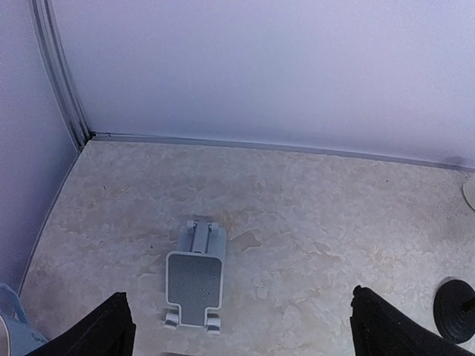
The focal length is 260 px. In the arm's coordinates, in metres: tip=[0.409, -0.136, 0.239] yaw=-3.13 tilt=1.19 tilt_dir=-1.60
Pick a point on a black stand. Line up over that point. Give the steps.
Black stand: at (447, 315)
Going straight down, the gripper lands at: (222, 351)
Error right in the picture ≈ 0.337 m
Error up in the picture ≈ -0.005 m, ignoring height (the point only appears above the landing spot because of the viewpoint)
Picture right, in the arm's axes = (cos(yaw), sin(yaw)) = (cos(-3.13), sin(-3.13)) = (-1.000, -0.012)
Picture up, in the arm's axes = (-sin(yaw), cos(yaw)) = (0.012, -1.000)
Move = error right × picture right + error up × picture up = 0.337 × (-1.000, -0.012) + (-0.005) × (0.012, -1.000) = (-0.337, 0.001) m
Target = tip + move = (0.409, -0.136) + (-0.337, 0.001) = (0.072, -0.135) m
Distance to move = √((-0.337)² + 0.001²) = 0.337 m
Lined up before the move (within 0.02 m)? 0.337 ≥ 0.02, so no
